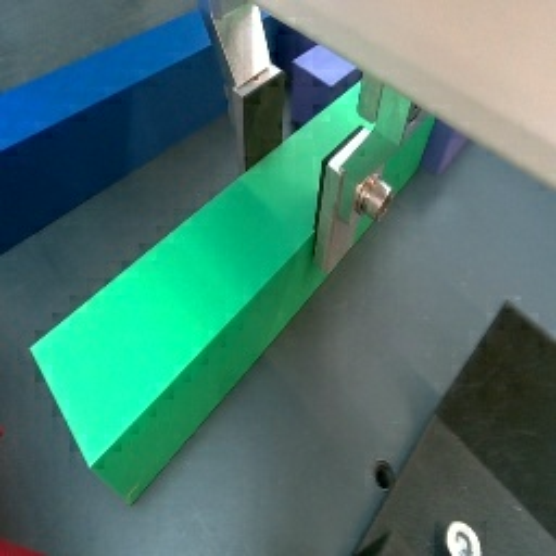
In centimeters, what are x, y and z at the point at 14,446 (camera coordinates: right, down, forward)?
(-9.6, 4.6, 12.5)

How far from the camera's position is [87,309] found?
0.395 ft

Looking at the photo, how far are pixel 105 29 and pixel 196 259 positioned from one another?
19.7 centimetres

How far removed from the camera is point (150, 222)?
18.0 cm

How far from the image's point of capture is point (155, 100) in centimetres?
18.9

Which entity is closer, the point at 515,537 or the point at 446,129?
the point at 515,537

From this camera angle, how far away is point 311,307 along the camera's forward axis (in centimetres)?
15.8

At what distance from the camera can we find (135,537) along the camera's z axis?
112 mm

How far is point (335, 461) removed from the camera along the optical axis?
0.412ft

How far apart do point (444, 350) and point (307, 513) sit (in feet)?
0.263

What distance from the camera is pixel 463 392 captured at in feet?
0.401

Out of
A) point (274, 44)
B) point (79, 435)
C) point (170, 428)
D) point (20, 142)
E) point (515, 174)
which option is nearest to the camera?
point (79, 435)

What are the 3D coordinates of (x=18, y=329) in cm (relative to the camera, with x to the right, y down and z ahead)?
(-11.1, 1.6, 14.8)

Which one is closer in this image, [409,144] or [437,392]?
[437,392]

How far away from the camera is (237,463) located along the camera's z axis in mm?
124

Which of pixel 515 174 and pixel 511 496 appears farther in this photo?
pixel 515 174

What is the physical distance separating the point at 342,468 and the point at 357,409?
0.019 metres

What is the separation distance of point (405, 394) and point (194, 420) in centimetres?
8.5

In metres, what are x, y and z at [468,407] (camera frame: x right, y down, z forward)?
(0.071, 0.034, 0.122)

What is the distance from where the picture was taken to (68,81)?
0.175m

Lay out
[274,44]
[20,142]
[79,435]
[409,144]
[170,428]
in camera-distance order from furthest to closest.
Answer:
[274,44] > [409,144] > [20,142] > [170,428] > [79,435]

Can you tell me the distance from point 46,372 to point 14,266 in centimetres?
8.2

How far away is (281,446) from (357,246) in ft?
0.285
